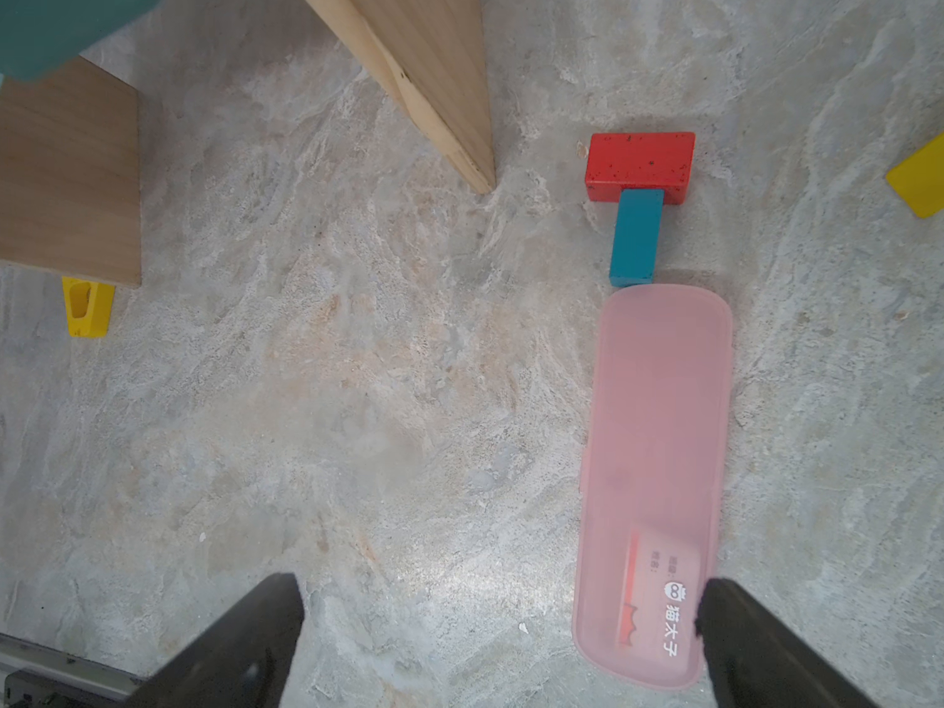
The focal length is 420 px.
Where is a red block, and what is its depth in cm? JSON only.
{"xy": [630, 161], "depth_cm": 24.8}
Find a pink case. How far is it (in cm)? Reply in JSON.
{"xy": [663, 359], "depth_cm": 25.4}
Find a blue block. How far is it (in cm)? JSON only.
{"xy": [638, 218], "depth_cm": 25.0}
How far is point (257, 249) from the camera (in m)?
0.382
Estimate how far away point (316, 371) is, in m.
0.354
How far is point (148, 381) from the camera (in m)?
0.425
